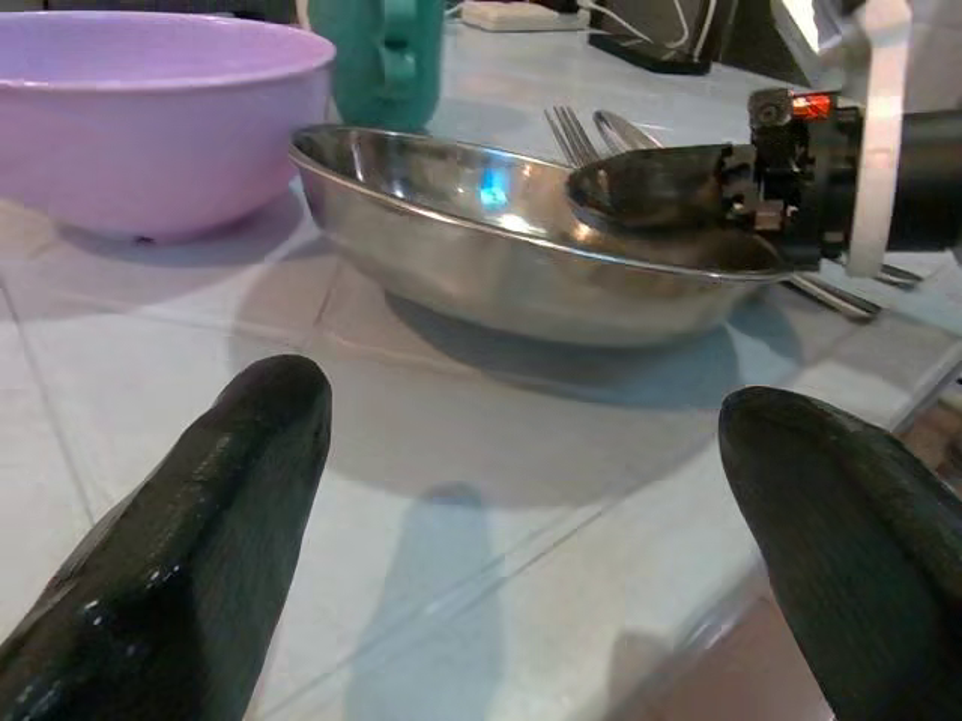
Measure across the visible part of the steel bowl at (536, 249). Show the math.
True span ~ 12.1 cm
Endpoints: (304, 188), (737, 302)
Apparent span = sqrt((737 - 304)**2 + (302 - 188)**2) = 448 px
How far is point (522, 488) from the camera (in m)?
0.156
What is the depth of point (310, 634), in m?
0.119
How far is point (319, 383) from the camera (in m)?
0.093
